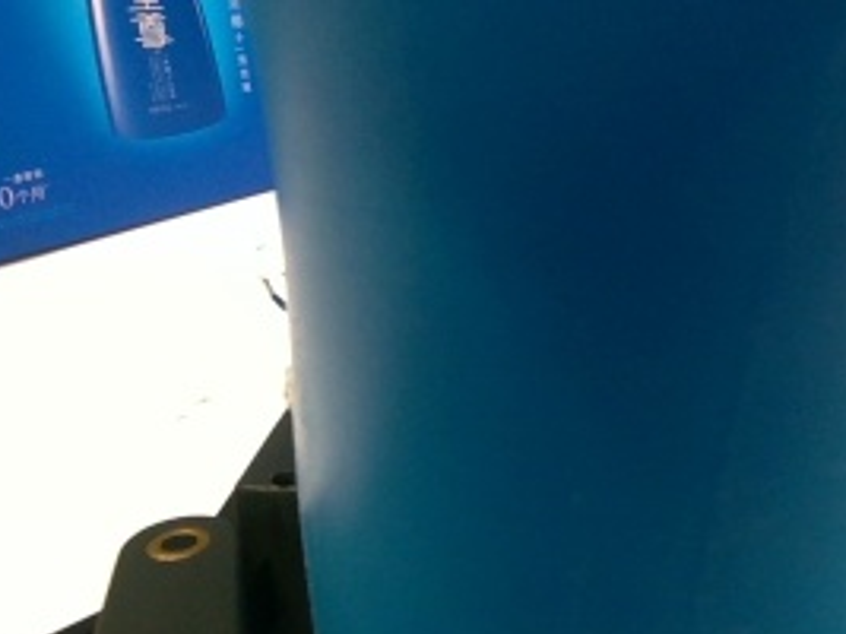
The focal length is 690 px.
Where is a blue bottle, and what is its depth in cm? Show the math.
Pixel: (156, 55)
Edge pixels: (101, 74), (213, 52)
Span in the image = √((213 - 101)² + (74 - 52)²) = 114 px
Actual span ≈ 6.2 cm
Distance from the camera = focal length × actual span / span in the image = 690 × 6.2 / 114 = 37.5 cm
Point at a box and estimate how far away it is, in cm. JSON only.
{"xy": [55, 118], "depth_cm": 33.6}
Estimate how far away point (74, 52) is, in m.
0.332
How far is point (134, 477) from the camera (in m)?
0.201
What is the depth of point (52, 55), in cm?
32.5
